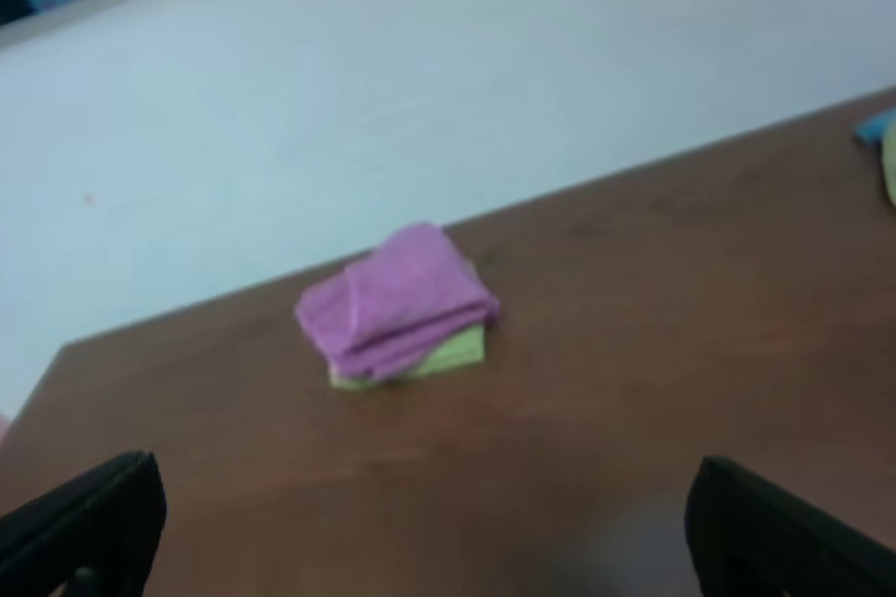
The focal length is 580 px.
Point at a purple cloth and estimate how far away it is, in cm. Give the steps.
Position in the image: (404, 296)
Endpoints: (323, 353), (464, 262)
Size in pixels = sqrt((464 - 323)^2 + (353 - 262)^2) = 168 px
Actual size: about 15.3 cm
Distance = focal length * actual size / size in pixels = 580 * 15.3 / 168 = 52.8 cm
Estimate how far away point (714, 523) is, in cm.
8.6
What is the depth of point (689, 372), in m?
0.46
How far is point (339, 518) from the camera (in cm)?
45.1
